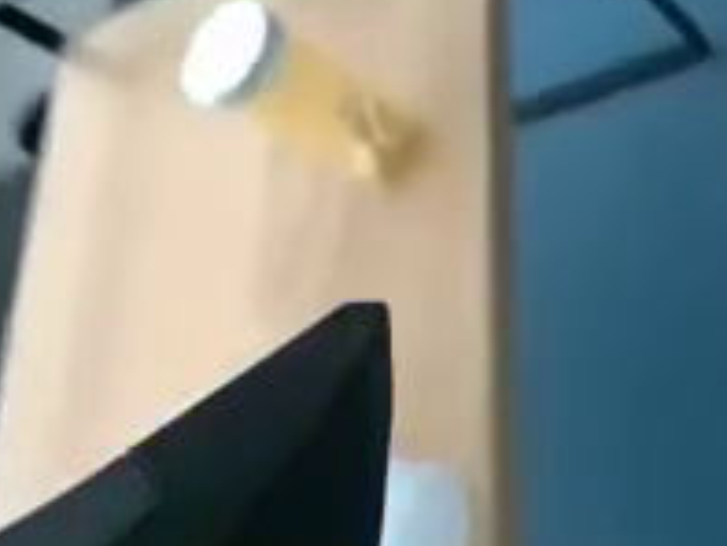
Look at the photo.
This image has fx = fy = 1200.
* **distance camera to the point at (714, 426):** 39.6cm
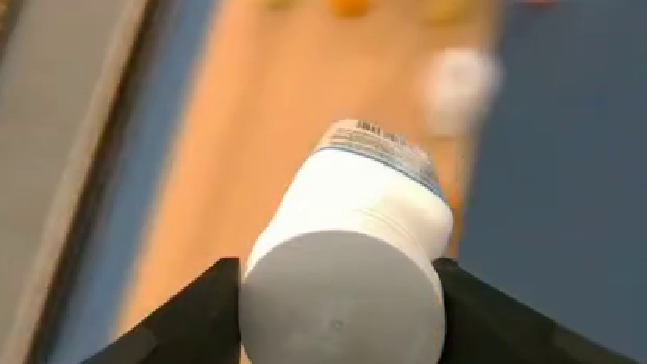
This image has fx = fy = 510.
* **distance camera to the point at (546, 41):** 49.1cm
